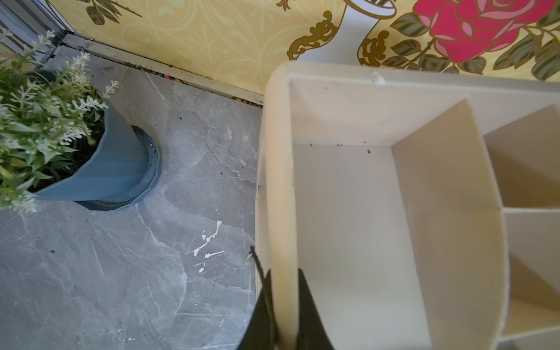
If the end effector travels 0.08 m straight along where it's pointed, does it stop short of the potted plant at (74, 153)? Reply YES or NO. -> YES
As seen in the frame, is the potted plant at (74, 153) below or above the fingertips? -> Above
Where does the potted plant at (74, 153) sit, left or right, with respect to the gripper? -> Left
